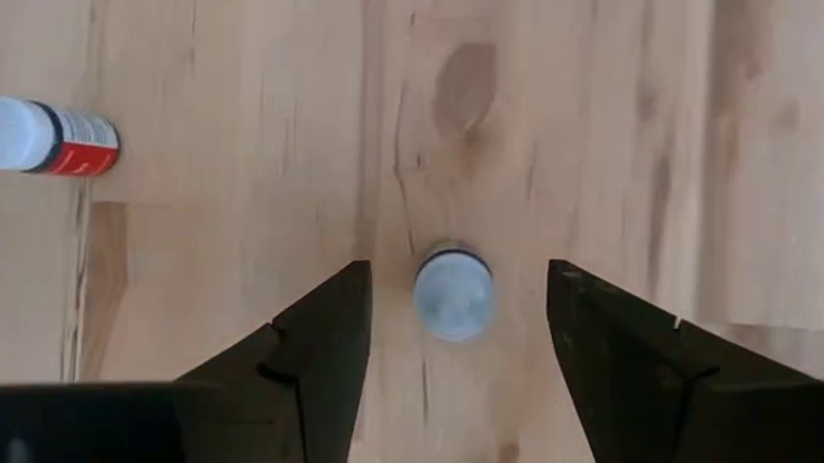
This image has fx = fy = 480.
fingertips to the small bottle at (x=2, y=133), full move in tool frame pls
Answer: 11cm left / 3cm up / 1cm forward
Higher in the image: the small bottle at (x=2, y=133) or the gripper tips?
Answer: the small bottle at (x=2, y=133)
